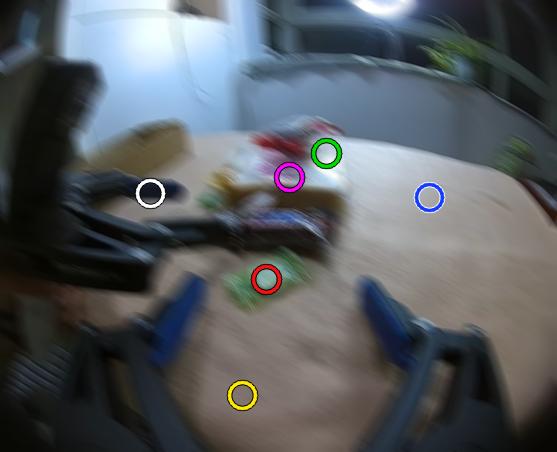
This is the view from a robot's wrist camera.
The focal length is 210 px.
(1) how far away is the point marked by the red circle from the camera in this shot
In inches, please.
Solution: 5.1 inches
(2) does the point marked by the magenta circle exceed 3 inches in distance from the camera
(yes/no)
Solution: yes
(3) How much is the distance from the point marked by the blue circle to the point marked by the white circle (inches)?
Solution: 11.2 inches
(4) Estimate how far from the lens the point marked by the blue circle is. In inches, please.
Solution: 7.8 inches
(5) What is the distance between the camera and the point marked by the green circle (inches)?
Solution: 8.2 inches
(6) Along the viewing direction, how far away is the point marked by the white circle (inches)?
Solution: 6.6 inches
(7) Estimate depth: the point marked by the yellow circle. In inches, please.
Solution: 3.0 inches
